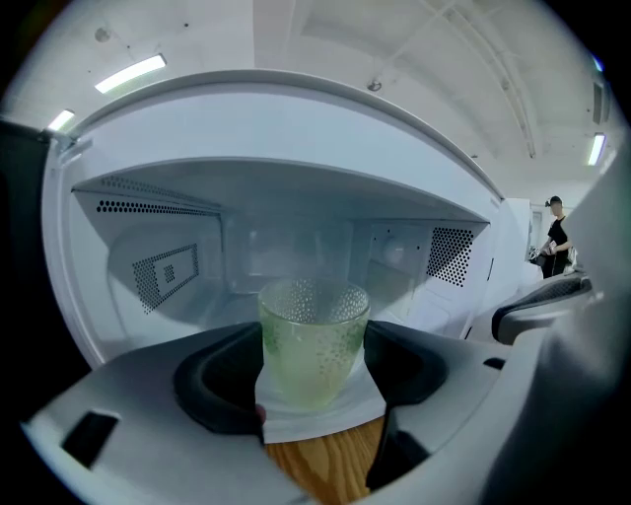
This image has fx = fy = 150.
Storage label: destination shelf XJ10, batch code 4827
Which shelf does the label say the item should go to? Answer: Shelf XJ10
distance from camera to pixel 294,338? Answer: 69 millimetres
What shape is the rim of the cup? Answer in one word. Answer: Round
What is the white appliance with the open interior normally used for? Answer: Heating food and drinks
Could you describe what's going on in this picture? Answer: A gripper with black fingertips is holding a pale green, see-through cup in front of an open white microwave. A wooden surface shows below the cup, and a person in dark clothes and a cap stands in the background on the right. The room has a white ceiling with bright lights.
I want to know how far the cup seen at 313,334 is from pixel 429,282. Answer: 159 millimetres
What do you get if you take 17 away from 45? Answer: 28
